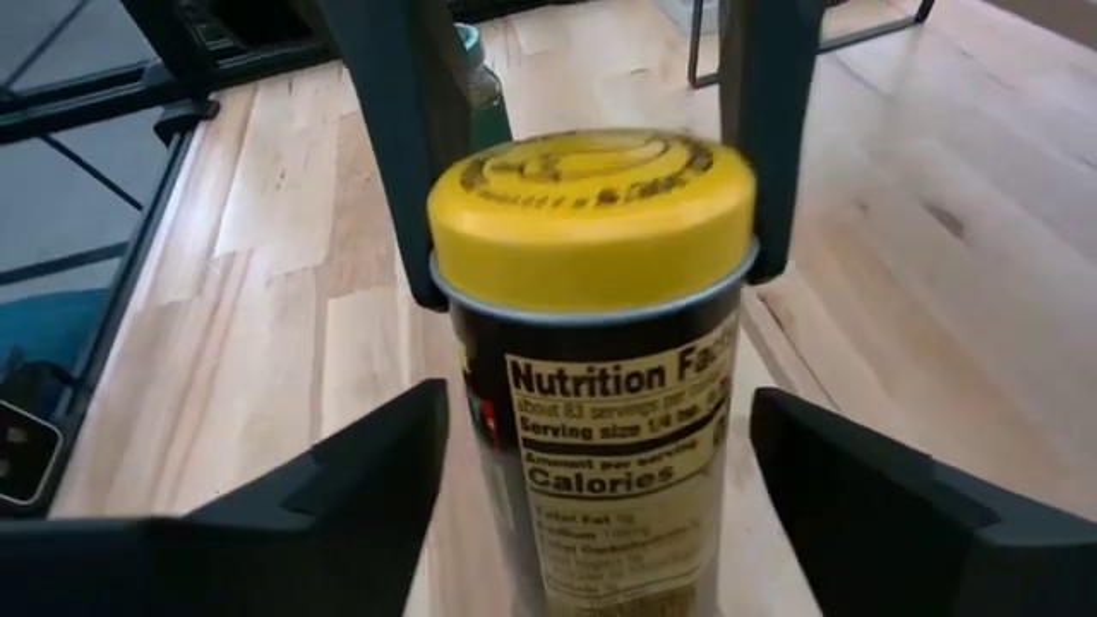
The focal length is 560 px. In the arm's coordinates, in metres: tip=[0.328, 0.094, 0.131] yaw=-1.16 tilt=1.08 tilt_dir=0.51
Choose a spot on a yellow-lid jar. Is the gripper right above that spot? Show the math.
Yellow-lid jar: pixel (588, 359)
Where the gripper would land: (604, 407)
Offset right in the picture ≈ 0.001 m
Offset up in the picture ≈ -0.015 m, ignoring height (the point only appears above the landing spot because of the viewpoint)
Picture right, in the arm's axes = (cos(yaw), sin(yaw)) = (cos(-1.16), sin(-1.16)) = (0.399, -0.917)
Picture up, in the arm's axes = (-sin(yaw), cos(yaw)) = (0.917, 0.399)
Move = offset right × picture right + offset up × picture up = 0.001 × (0.399, -0.917) + (-0.015) × (0.917, 0.399) = (-0.013, -0.007) m
New position = tip + move = (0.328, 0.094) + (-0.013, -0.007) = (0.315, 0.087) m
Length of the move = √((-0.013)² + (-0.007)²) = 0.015 m
Lined up (within 0.02 m)? 0.015 < 0.02, so yes
